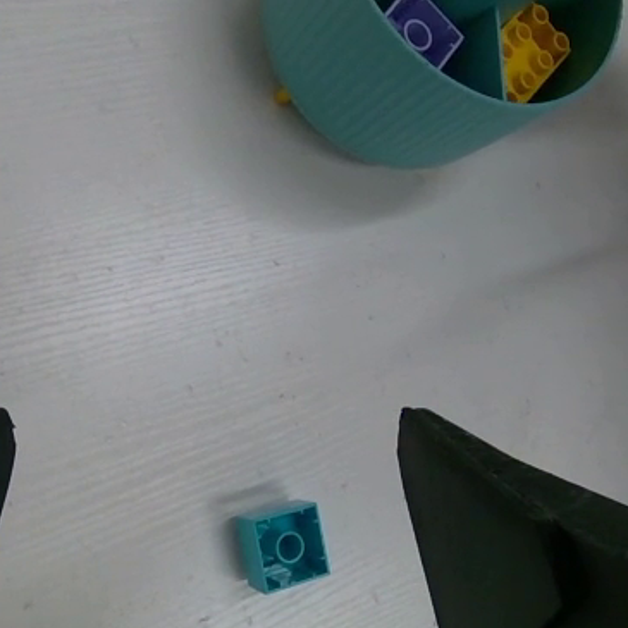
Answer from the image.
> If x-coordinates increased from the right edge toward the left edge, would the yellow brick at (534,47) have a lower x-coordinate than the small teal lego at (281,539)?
Yes.
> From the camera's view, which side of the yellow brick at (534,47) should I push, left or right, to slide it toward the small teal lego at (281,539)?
Right.
